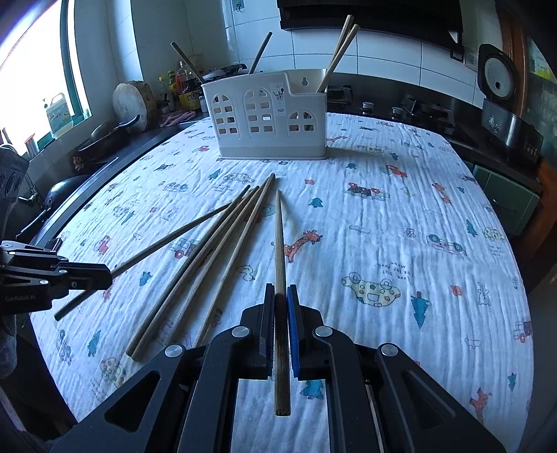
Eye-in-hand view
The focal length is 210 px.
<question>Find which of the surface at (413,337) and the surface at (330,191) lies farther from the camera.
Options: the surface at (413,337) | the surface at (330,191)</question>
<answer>the surface at (330,191)</answer>
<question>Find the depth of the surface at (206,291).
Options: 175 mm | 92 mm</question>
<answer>175 mm</answer>
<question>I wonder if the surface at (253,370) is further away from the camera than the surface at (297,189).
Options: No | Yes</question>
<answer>No</answer>
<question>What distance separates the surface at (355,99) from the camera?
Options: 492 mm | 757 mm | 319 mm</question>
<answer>757 mm</answer>
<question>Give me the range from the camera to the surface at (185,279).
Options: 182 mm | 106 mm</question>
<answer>182 mm</answer>
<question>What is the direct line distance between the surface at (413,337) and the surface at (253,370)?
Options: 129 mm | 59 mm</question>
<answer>129 mm</answer>
